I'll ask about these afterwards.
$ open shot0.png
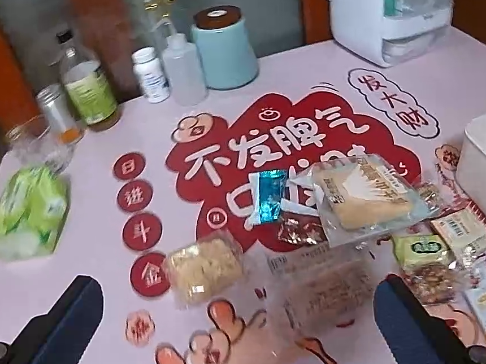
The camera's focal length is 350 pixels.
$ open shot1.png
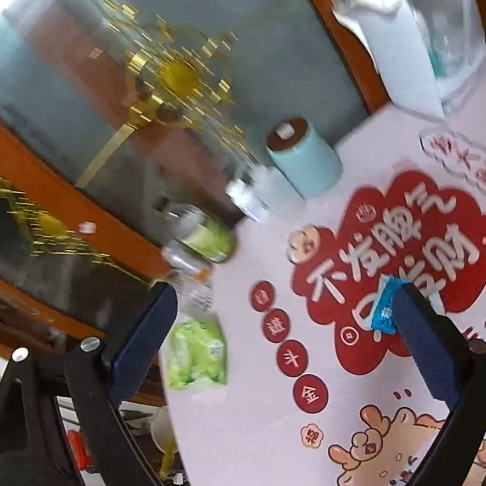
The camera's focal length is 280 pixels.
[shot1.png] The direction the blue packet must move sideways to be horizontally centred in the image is left.
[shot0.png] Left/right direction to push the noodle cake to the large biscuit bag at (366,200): right.
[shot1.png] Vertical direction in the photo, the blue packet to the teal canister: up.
